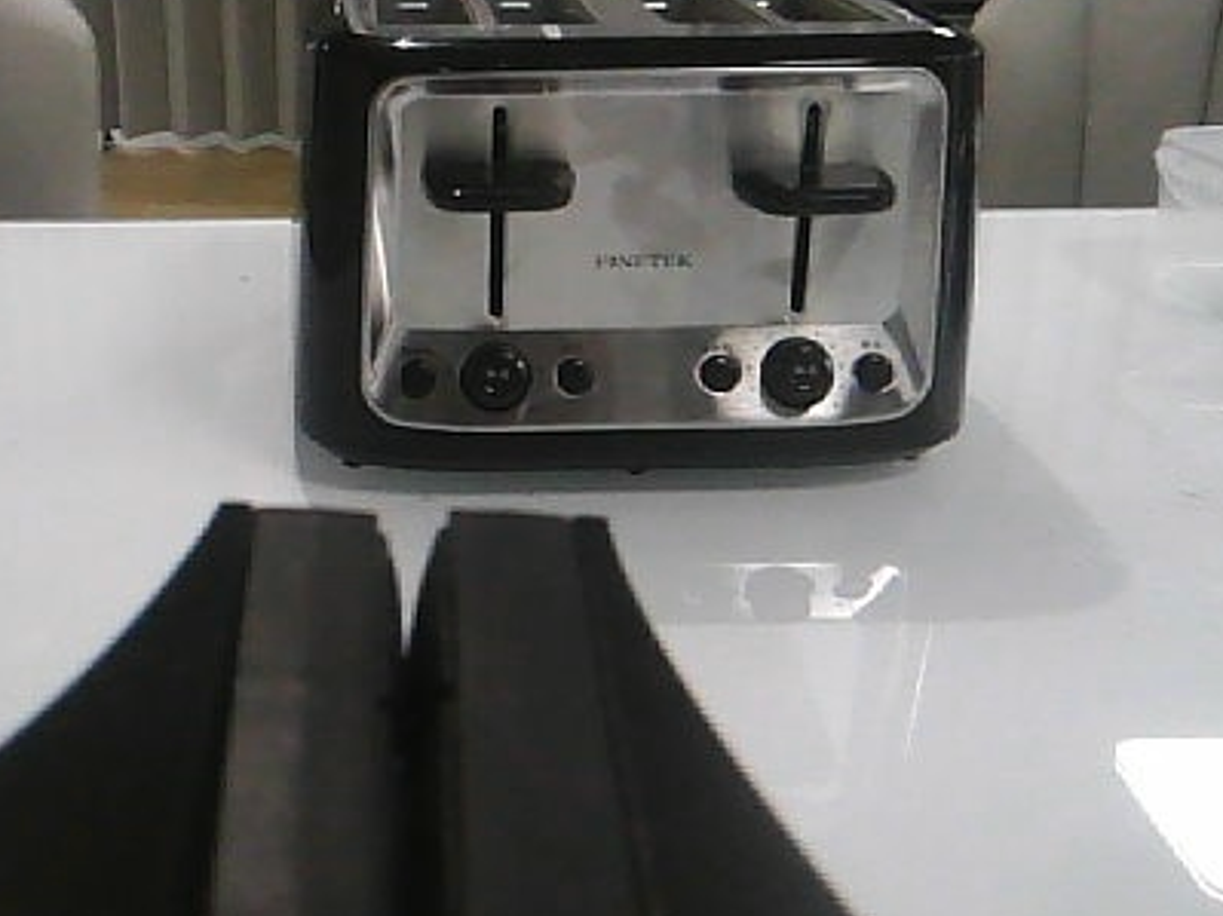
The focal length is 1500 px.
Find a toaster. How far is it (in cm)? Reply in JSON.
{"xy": [639, 215], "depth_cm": 55.8}
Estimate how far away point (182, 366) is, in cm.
70.3
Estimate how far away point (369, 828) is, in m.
0.08
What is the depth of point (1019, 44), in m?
1.64
